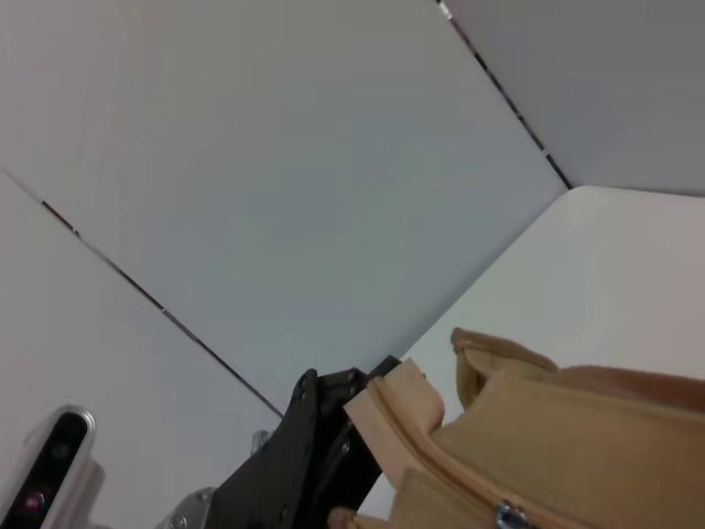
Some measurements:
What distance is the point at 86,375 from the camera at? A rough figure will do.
64 cm
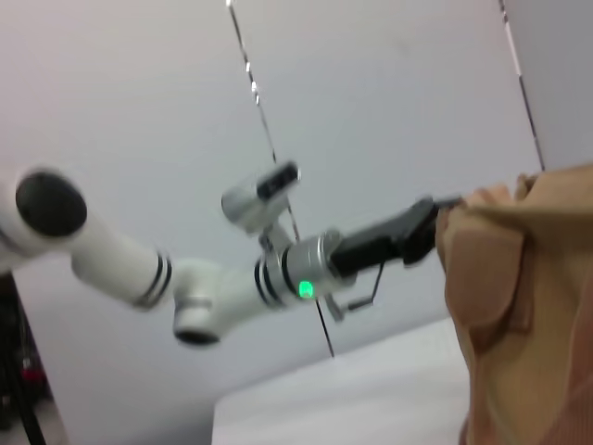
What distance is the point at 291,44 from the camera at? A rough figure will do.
85 cm
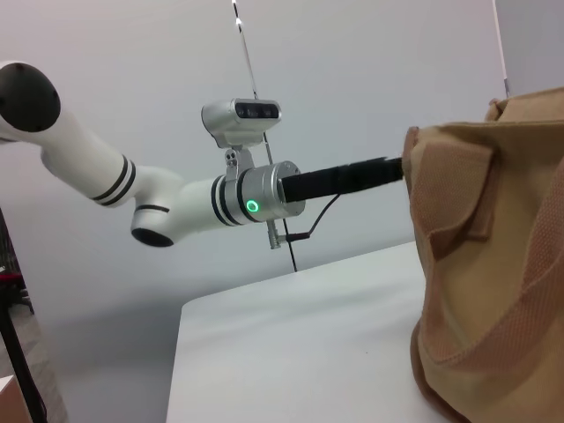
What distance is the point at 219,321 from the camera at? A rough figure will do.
70 cm
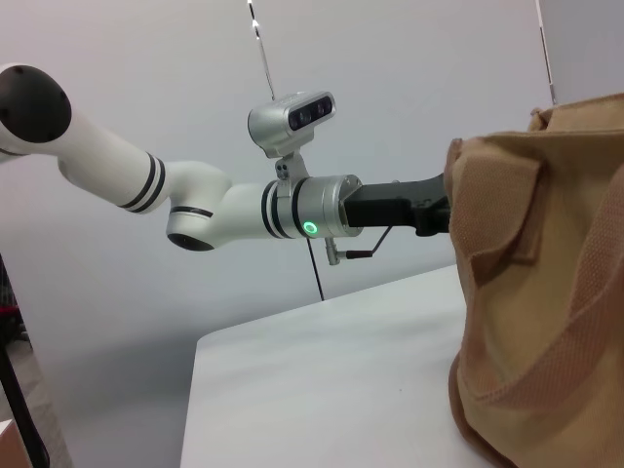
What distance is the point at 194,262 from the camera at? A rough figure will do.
82 cm
